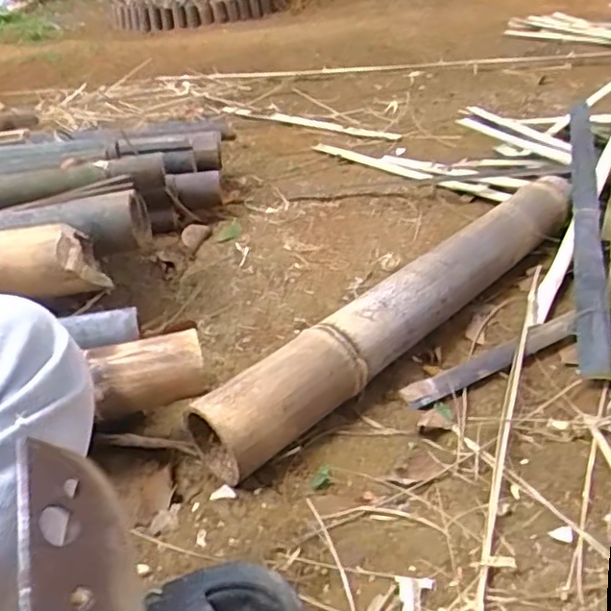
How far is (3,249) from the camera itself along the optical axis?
78.1 cm

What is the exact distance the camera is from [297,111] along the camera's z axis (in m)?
2.18

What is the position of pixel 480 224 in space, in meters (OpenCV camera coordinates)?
(0.259, -0.120, 0.927)

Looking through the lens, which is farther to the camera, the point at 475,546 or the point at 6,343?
the point at 475,546

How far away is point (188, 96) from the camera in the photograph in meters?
2.41

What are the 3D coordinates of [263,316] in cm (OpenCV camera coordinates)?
(-6.4, 1.7, 95.6)

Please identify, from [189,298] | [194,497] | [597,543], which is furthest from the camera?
[189,298]

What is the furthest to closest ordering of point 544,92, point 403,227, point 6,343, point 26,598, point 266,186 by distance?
point 544,92, point 266,186, point 403,227, point 6,343, point 26,598

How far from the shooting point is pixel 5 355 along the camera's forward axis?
35.5 cm

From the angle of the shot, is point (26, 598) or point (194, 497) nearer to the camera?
point (26, 598)

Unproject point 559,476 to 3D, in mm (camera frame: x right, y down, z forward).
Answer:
(249, 167, 617)

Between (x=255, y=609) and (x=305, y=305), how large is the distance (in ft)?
1.94

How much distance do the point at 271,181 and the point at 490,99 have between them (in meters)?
0.98

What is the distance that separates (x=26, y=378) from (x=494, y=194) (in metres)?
1.06

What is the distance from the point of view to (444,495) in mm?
613

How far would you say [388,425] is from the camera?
0.71 m

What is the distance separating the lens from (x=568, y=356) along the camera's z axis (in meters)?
0.76

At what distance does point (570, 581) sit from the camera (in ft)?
1.66

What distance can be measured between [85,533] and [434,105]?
6.506ft

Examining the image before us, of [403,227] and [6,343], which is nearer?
[6,343]

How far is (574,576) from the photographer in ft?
1.67

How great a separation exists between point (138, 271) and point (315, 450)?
567mm

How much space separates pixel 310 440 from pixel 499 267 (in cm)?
40.6
